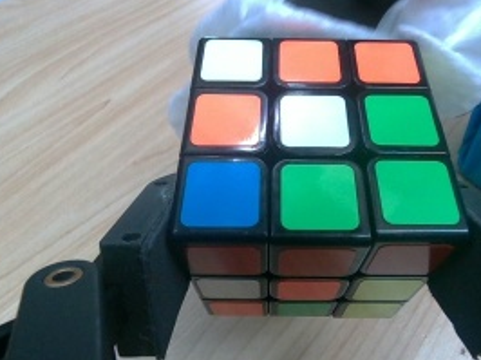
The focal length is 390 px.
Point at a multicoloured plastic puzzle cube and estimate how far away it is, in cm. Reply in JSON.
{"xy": [319, 221], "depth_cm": 6.6}
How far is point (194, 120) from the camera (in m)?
0.08
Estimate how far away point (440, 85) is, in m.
0.11
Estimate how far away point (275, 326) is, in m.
0.17
